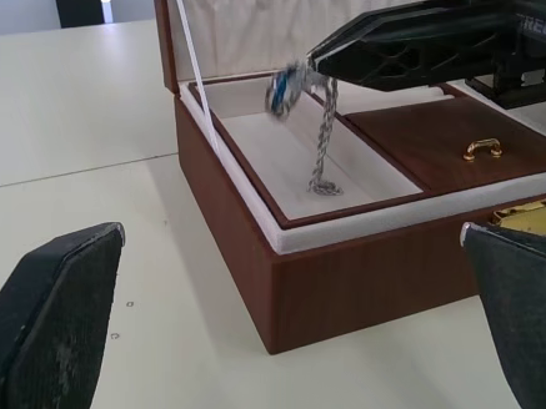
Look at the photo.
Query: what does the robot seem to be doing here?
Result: moving a silver chain into or out of a box
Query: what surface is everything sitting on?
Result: a white tabletop
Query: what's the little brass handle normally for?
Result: It's for lifting the wooden lid it's attached to.
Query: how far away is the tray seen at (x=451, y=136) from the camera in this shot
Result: 9.4 in
